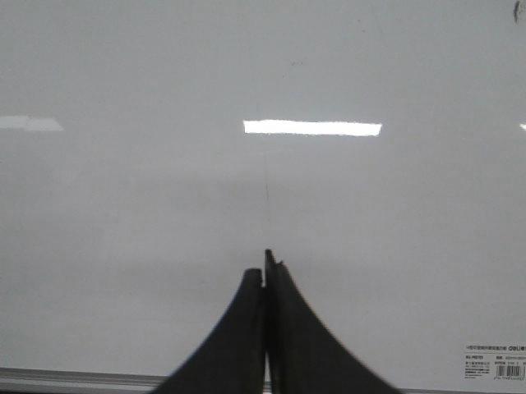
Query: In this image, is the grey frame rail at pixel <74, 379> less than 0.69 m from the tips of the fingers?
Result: yes
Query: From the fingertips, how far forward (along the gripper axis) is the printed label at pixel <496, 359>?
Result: 15.0 cm
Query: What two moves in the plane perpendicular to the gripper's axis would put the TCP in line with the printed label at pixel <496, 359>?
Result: 17.7 cm right; 16.3 cm down
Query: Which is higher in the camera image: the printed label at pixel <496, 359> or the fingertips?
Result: the fingertips
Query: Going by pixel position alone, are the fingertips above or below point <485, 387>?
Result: above
